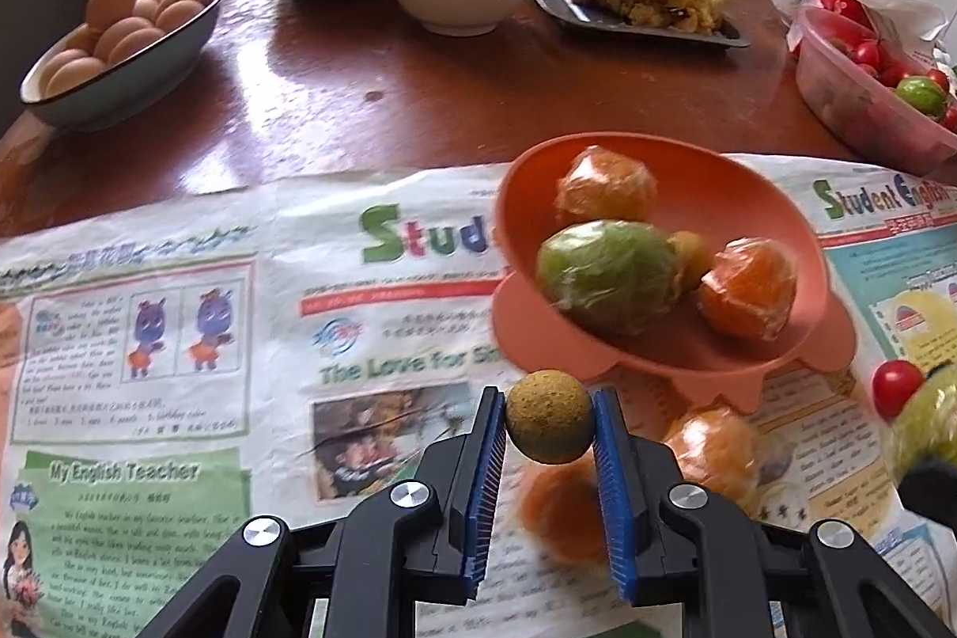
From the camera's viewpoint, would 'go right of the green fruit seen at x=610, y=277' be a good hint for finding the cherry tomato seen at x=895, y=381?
Yes.
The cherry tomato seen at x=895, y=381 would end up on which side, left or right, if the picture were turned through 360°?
Right.
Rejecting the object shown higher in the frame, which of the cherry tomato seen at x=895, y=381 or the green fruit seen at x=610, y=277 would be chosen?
The cherry tomato.
